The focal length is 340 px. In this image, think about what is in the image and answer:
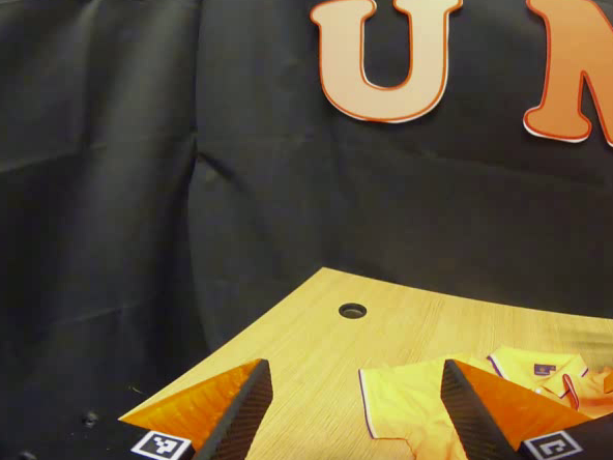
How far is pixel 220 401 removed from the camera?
110mm

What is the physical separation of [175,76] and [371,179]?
55.6 centimetres

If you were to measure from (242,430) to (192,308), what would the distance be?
2.752 ft

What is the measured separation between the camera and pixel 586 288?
1.562ft

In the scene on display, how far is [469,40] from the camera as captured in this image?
0.44 meters

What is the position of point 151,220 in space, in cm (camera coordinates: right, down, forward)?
(-37.4, -2.4, 73.6)

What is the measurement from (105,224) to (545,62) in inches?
36.53

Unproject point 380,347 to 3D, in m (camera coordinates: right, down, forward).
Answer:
(0.117, 0.223, 0.509)

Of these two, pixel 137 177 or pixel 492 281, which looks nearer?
pixel 492 281

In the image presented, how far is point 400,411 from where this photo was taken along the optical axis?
1.205ft

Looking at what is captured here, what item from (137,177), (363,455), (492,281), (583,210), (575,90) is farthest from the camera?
(137,177)

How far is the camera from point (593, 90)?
1.099ft

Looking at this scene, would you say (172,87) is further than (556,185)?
Yes

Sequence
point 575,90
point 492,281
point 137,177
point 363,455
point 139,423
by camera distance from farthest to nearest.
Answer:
point 137,177 → point 492,281 → point 575,90 → point 363,455 → point 139,423

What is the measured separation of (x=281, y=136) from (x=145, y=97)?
345mm

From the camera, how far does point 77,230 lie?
0.58 metres

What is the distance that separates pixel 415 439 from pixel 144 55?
3.125ft

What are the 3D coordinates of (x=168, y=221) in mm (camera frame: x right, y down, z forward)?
(-346, -23, 776)

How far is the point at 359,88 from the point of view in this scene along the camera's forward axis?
0.59 m

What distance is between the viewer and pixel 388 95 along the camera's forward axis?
566mm

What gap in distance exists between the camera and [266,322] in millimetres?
590

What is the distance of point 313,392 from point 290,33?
0.79m

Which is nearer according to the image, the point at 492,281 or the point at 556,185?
the point at 556,185
